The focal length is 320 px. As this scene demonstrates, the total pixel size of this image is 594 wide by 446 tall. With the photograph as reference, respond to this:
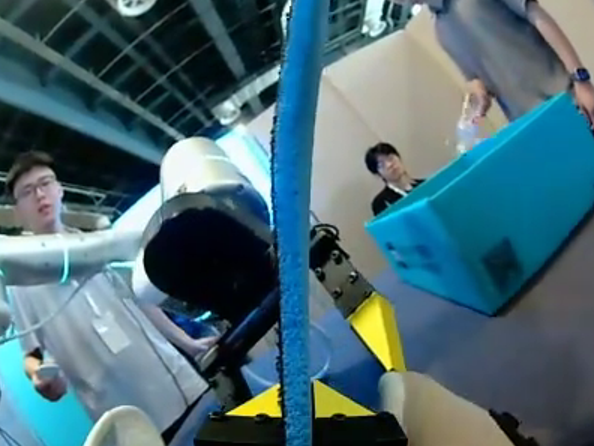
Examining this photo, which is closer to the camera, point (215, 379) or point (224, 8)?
point (215, 379)

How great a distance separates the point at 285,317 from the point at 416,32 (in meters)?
2.511

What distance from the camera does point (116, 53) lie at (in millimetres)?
3585

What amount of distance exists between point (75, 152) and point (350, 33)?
541.7 cm

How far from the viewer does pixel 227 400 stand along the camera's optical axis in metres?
0.187

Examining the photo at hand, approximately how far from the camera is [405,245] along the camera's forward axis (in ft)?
1.441

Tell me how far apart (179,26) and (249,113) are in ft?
7.483

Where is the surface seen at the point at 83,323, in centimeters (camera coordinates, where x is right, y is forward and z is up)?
(-57.8, 67.6, -24.7)

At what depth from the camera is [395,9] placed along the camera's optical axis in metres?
5.109

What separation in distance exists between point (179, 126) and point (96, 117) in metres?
1.793

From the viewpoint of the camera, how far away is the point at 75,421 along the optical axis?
5.397 ft

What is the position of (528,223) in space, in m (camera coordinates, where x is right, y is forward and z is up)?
(0.249, 0.275, 0.009)

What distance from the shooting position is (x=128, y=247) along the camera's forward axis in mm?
654

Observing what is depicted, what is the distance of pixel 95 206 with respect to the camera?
18.353 feet

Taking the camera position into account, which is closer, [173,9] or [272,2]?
[173,9]

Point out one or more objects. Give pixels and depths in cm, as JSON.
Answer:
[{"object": "insole", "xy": [296, 198], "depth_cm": 6.6}]

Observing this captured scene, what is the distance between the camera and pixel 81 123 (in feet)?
12.757

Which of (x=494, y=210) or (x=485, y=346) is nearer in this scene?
(x=485, y=346)
